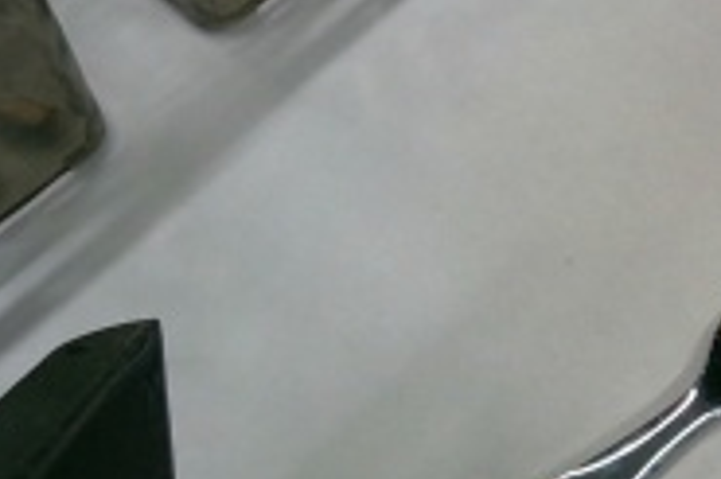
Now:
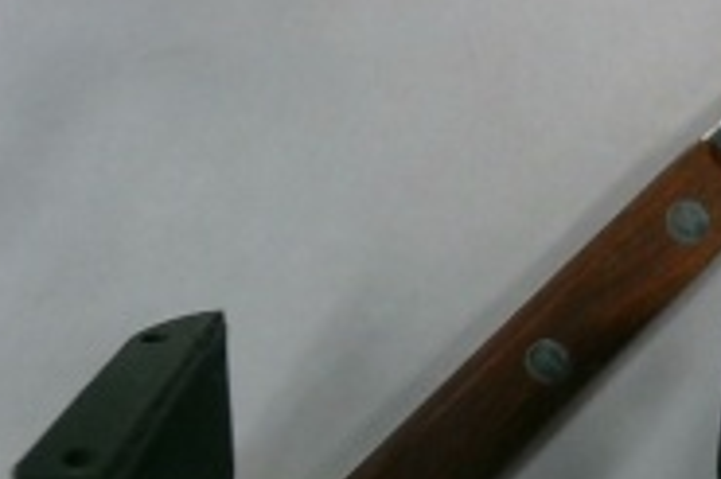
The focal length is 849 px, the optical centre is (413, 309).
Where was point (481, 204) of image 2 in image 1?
out of view
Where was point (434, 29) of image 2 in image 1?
[376, 377]
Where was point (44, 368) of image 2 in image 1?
out of view
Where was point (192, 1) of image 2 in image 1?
[211, 330]
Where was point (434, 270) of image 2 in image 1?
out of view
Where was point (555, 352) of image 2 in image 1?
out of view
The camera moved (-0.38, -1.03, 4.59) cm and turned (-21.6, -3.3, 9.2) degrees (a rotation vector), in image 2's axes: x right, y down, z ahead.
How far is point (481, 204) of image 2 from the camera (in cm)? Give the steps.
Match in image 1: out of view, so can't triangulate
Estimated depth ~ 12.5 cm
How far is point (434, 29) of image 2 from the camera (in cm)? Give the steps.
Match in image 1: (376, 377)
Lens distortion: small
Without the rotation = (376, 377) rotated by (21.6, 3.3, -9.2) degrees = (410, 52)
Parallax in x = 410 - 434 = -24 px
Pixels from centre = 410 - 413 = -3 px
Depth = (focal length * move right - pixels from centre * move ahead) / parallax = (849 * (-0.38) - (-3) * 4.59) / (-24) = (-322.62 - (-13.77)) / (-24) = -308.85 / (-24) = 12.9 cm
